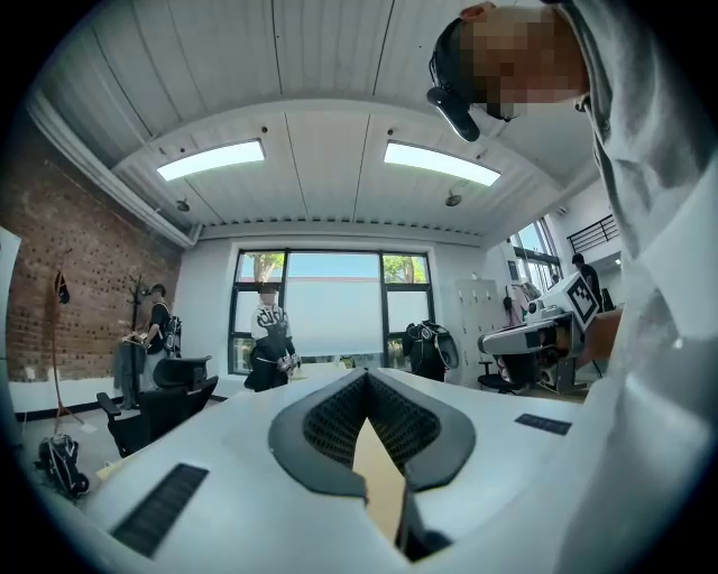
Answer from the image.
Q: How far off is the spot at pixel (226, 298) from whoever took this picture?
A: 252.7 cm
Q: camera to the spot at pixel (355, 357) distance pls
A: 280.1 cm
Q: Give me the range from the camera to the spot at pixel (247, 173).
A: 166.9 cm
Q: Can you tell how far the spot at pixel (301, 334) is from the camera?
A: 278.8 cm
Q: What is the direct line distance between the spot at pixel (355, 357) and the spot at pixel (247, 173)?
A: 319.2 cm
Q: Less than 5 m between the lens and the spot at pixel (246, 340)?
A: yes
